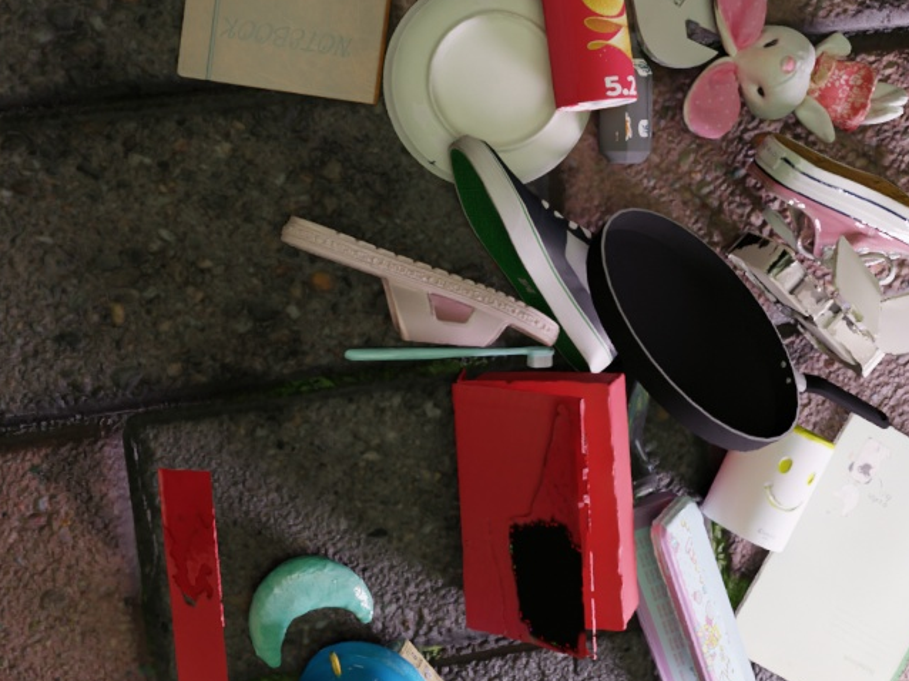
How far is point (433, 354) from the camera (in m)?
1.108
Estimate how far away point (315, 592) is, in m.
1.083
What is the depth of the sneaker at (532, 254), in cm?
109.3
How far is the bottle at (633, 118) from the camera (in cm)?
111.5
